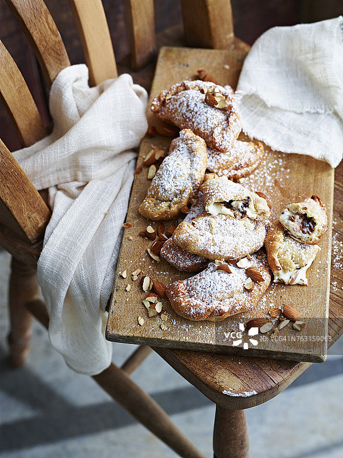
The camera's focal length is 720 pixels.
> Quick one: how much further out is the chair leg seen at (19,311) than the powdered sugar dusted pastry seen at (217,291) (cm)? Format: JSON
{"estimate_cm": 39.0}
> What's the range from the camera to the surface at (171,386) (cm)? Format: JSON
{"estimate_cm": 125.5}
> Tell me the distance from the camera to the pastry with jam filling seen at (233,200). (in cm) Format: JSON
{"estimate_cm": 77.3}
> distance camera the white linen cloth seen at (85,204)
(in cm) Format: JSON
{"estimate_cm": 84.2}
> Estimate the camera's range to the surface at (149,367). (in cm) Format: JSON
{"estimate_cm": 128.3}
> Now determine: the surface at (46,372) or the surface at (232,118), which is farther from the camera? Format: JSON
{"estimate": "surface at (46,372)"}
